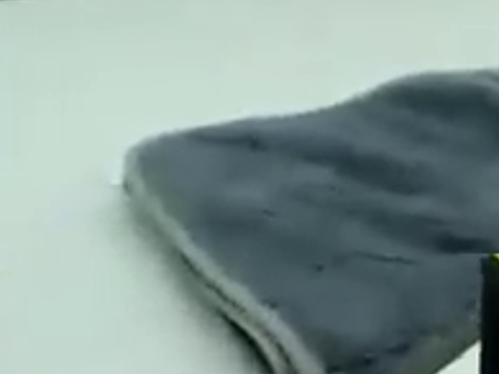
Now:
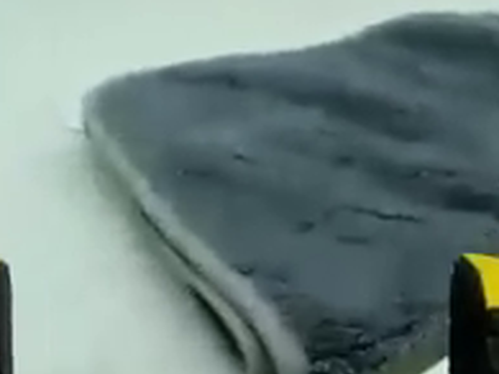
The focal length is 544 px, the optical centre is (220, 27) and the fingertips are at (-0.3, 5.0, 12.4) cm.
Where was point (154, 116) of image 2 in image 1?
[187, 174]
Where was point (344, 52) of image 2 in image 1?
[352, 113]
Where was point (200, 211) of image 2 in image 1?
[232, 256]
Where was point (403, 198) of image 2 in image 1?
[402, 243]
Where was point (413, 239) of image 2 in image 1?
[410, 278]
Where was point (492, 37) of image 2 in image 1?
[485, 95]
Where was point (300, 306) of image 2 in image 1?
[317, 333]
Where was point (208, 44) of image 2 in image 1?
[228, 107]
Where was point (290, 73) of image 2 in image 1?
[305, 134]
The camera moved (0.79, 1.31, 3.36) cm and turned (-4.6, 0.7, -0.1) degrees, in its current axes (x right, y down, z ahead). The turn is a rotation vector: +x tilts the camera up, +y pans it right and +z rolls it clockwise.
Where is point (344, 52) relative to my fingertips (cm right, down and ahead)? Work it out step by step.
Same point in image 1: (352, 113)
Lens distortion: too large to triangulate
Depth ≈ 29.3 cm
Right of the camera = (x − centre x) × depth / focal length = (344 − 220) × 29.3 / 544 = 6.7 cm
Down from the camera = (y − centre y) × depth / focal length = (52 − 27) × 29.3 / 544 = 1.3 cm
Offset = (right, down, depth) − fingertips = (6.7, 1.3, 29.3) − (-0.3, 5.0, 12.4) = (7.0, -3.7, 16.9) cm
Between the fingers? no
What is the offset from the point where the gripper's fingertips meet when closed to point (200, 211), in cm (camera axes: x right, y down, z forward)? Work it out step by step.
Same point in image 1: (232, 256)
Lens distortion: significant, but it mostly cancels in the depth
Corrected for the turn = (232, 256) rotated by (4.6, -0.7, 0.1) degrees = (225, 206)
Shift in x = 225 − 200 = 25 px
Pixels from centre = 225 − 220 = 5 px
Depth = (focal length × move right − pixels from centre × move ahead) / shift = (544 × 0.79 − 5 × 3.36) / 25 = (429.76 − 16.8) / 25 = 412.96 / 25 = 16.5 cm
Right of the camera ≈ -0.6 cm
Down from the camera ≈ 5.8 cm
Offset = (right, down, depth) − fingertips = (-0.6, 5.8, 16.5) − (-0.3, 5.0, 12.4) = (-0.3, 0.8, 4.1) cm
Between the fingers? no
